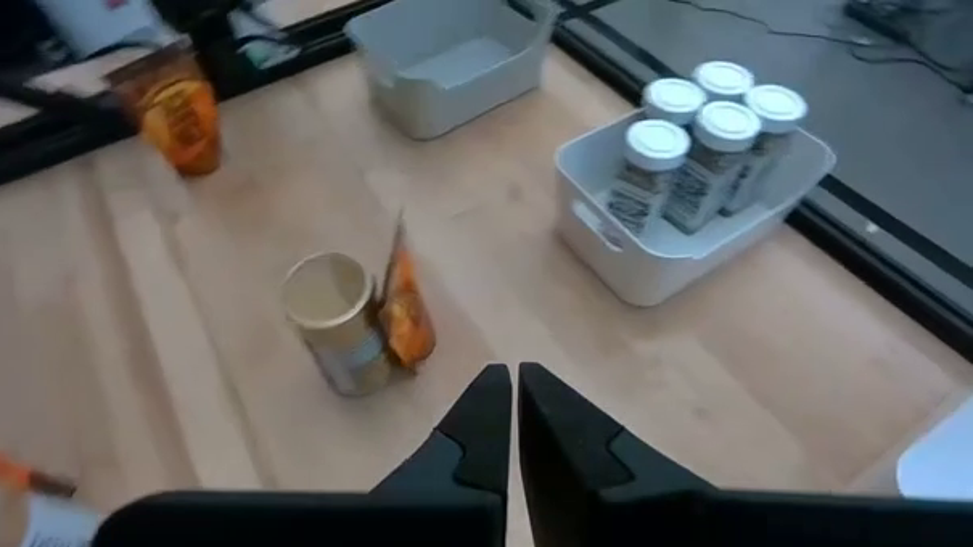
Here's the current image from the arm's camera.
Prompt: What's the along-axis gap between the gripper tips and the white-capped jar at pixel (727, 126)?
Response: 31.4 cm.

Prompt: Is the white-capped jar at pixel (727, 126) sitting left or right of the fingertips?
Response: Right.

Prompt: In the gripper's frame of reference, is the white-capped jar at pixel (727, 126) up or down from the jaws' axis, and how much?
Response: 3.6 cm up.

